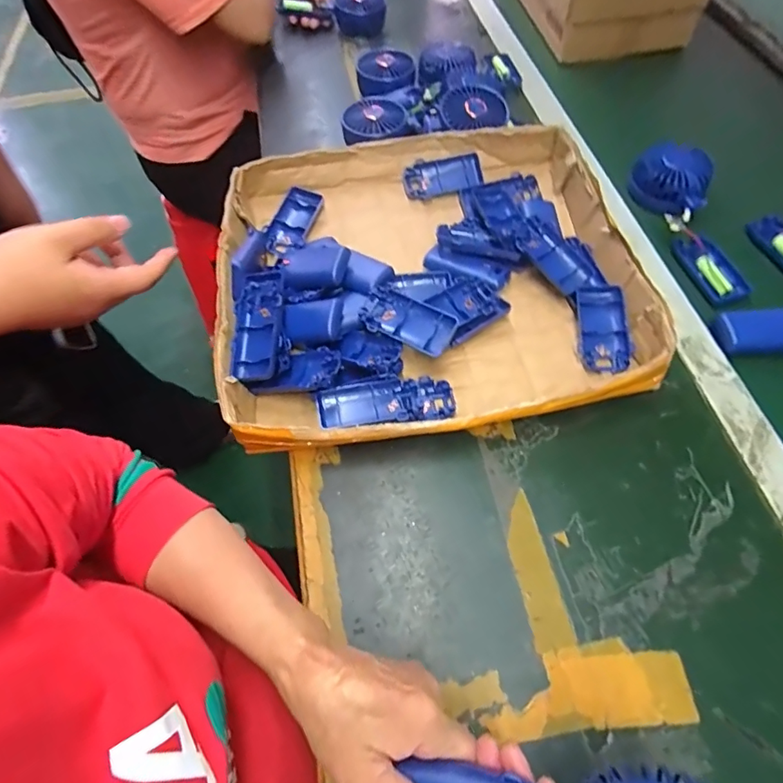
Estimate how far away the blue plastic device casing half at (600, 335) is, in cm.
47.9
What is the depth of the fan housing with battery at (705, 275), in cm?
53.2
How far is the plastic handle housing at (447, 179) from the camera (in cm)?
59.6
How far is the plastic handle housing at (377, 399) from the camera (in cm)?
44.6
